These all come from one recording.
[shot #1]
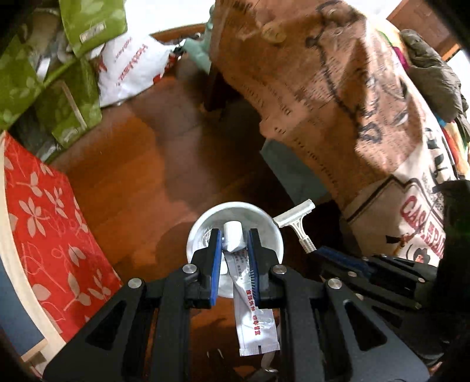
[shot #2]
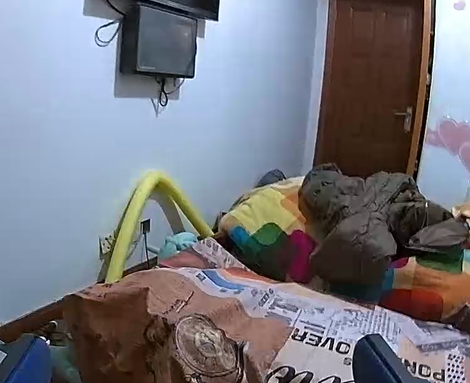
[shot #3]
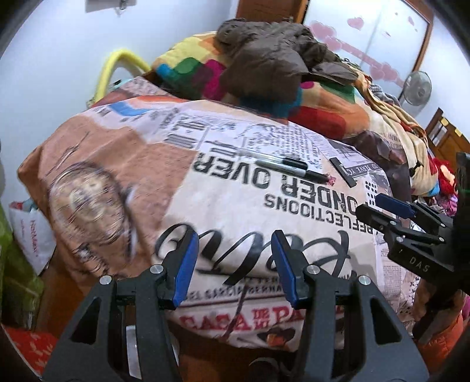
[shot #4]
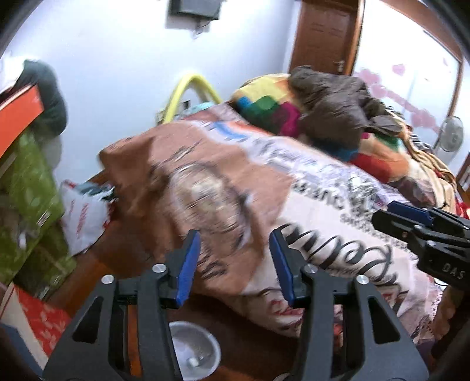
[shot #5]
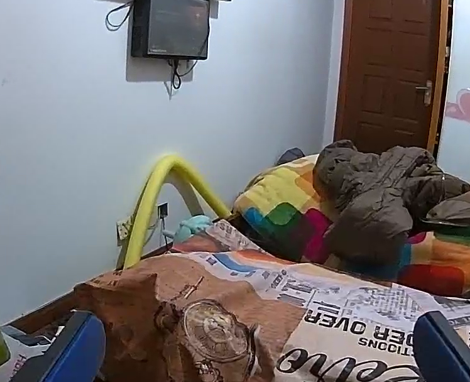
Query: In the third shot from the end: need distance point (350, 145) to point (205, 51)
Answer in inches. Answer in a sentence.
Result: The 3D distance between point (350, 145) and point (205, 51) comes to 23.3 inches.
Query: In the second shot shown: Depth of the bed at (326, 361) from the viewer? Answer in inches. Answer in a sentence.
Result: The depth of the bed at (326, 361) is 25.4 inches.
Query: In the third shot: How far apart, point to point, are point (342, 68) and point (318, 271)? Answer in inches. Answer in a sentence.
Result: Point (318, 271) lies at a distance from point (342, 68) of about 24.7 inches.
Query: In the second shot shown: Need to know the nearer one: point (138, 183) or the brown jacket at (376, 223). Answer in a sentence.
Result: Depth-wise, of point (138, 183) and the brown jacket at (376, 223), the nearer is the brown jacket at (376, 223).
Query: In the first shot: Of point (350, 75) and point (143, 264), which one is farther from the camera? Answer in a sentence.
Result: As for point (143, 264) and point (350, 75), the farther away is point (143, 264).
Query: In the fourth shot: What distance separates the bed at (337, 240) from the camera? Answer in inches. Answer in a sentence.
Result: The distance between the camera and the bed at (337, 240) comes out to 10.6 inches.
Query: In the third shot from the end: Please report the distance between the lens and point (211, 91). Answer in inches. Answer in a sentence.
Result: Point (211, 91) appears at a camera distance of 20.3 inches.
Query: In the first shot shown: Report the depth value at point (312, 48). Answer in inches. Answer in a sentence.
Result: The photo places point (312, 48) at a depth of 6.7 inches.
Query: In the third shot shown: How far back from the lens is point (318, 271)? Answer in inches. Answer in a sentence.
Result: The camera is separated from point (318, 271) by 2.7 inches.
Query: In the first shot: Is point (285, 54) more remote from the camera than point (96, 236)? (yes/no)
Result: no
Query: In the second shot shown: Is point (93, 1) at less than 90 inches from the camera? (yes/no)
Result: yes
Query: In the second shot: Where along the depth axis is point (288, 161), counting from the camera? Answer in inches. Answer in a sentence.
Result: The camera is separated from point (288, 161) by 125.1 inches.
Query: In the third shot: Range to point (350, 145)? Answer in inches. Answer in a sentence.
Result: The camera is separated from point (350, 145) by 16.3 inches.
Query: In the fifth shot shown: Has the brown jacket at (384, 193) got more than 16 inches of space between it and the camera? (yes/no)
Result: yes
